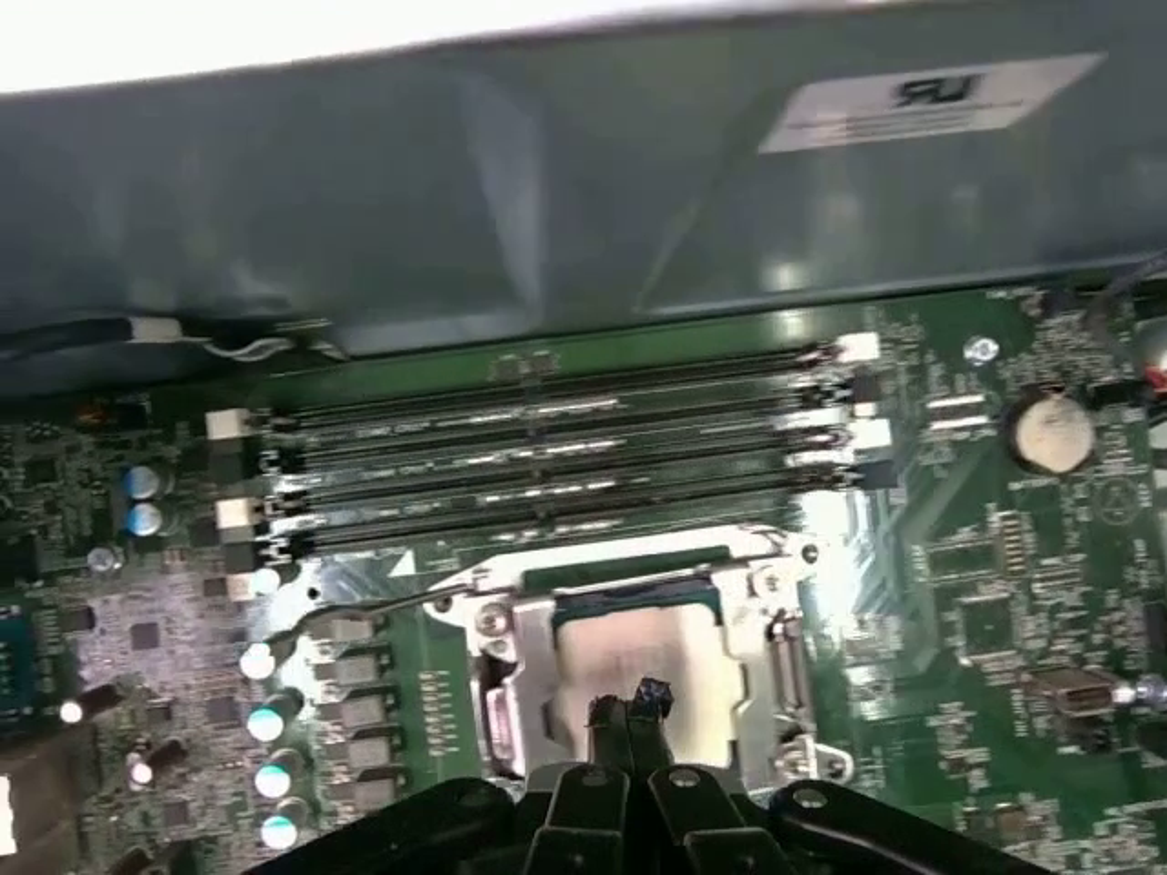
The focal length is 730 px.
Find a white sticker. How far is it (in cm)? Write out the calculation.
Position in the image: (981, 95)
Endpoints: (779, 119), (1064, 88)
Size in pixels = √((1064 - 779)² + (119 - 88)²) = 287 px
True size ≈ 3.0 cm
Depth = focal length · true size / size in pixels = 730 · 3.0 / 287 = 7.6 cm
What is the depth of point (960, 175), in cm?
10.1
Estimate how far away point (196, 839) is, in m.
0.180
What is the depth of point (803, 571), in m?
0.186
